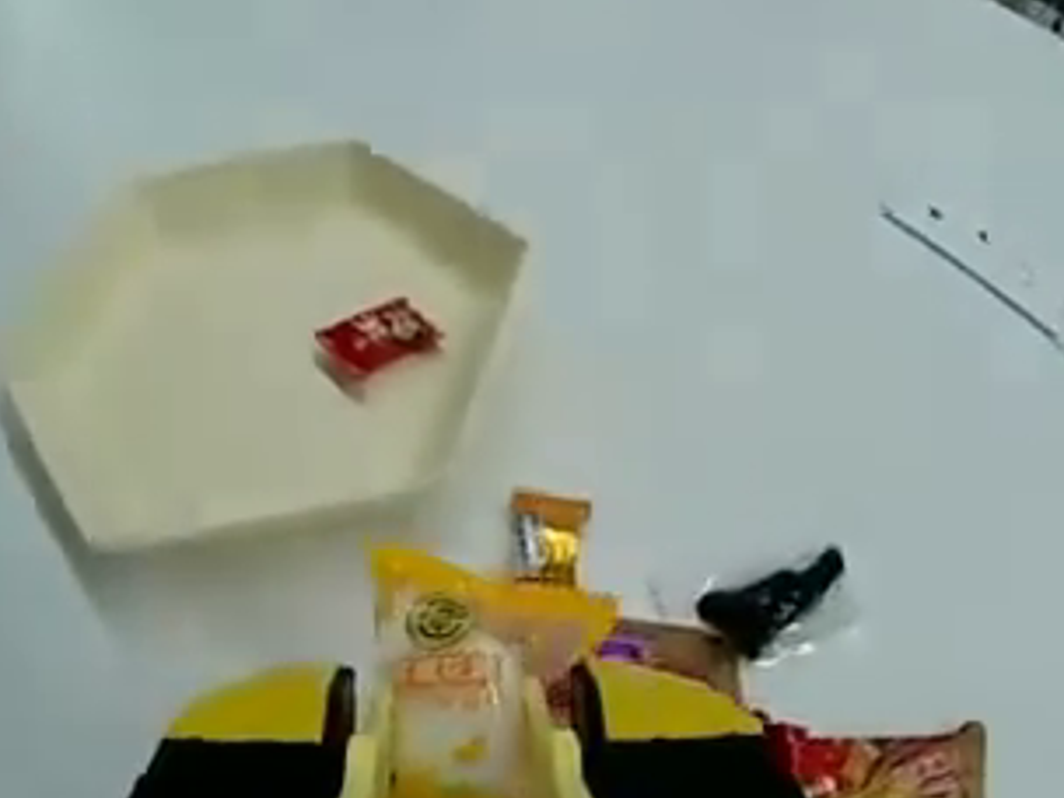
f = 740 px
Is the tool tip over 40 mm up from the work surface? Yes
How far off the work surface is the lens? 227 mm
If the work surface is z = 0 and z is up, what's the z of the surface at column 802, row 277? 0 mm
